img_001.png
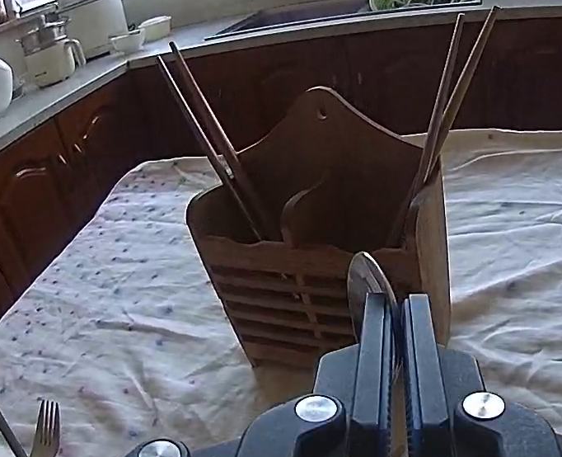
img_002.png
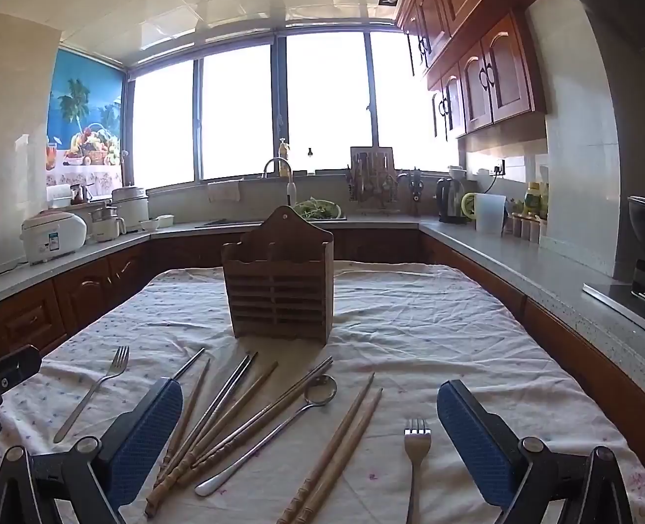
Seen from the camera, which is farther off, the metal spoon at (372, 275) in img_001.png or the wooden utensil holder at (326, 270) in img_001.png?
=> The wooden utensil holder
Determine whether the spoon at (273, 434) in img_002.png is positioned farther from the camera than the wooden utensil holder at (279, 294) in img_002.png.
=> No
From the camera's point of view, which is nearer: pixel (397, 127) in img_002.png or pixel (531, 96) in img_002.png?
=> Pixel (531, 96) in img_002.png
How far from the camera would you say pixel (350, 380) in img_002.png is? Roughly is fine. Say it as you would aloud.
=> Thirty-two centimetres
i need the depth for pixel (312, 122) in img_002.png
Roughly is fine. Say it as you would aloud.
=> Two hundred three centimetres
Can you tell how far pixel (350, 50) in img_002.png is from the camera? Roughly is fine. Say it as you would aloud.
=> One hundred ninety centimetres
